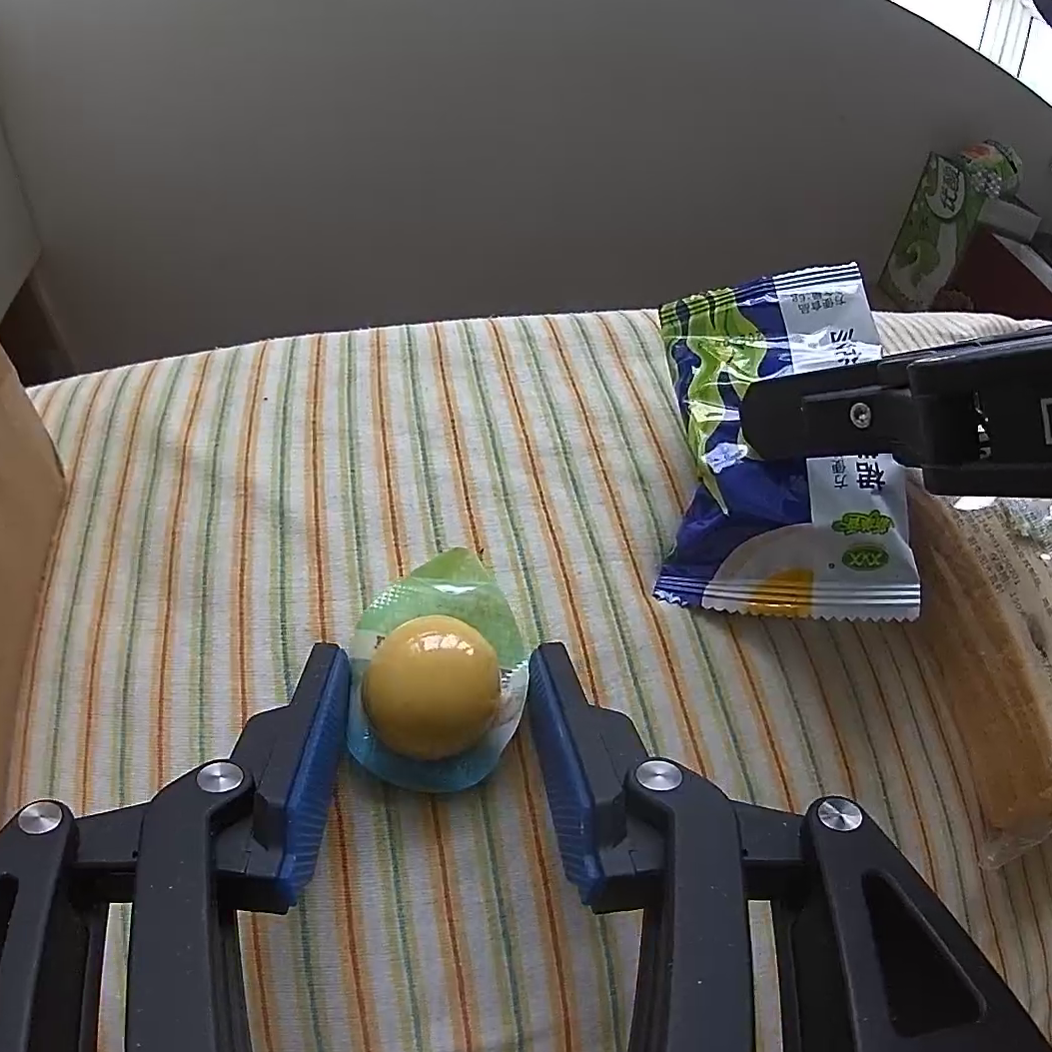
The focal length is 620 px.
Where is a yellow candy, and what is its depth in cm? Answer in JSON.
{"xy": [431, 687], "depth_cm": 10.1}
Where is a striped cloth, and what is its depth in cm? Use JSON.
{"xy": [437, 990], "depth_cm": 8.6}
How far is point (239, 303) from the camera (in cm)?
61.6
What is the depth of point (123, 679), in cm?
12.0
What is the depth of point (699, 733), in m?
0.12
